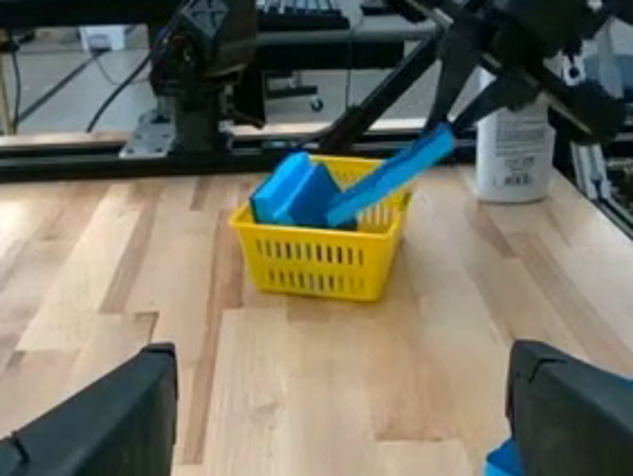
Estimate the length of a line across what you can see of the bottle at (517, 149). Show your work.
Real size ≈ 6.5 cm
Edges: (475, 148), (549, 151)
Size in pixels = sqrt((549 - 475)^2 + (151 - 148)^2) = 74 px
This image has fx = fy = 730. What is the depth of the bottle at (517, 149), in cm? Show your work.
Distance = focal length * real size / size in pixels = 730 * 6.5 / 74 = 64.1 cm
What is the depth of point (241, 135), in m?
0.787
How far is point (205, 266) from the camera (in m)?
0.569
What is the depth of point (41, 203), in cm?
70.6
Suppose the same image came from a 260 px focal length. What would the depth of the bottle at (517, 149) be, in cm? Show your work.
Distance = focal length * real size / size in pixels = 260 * 6.5 / 74 = 22.8 cm
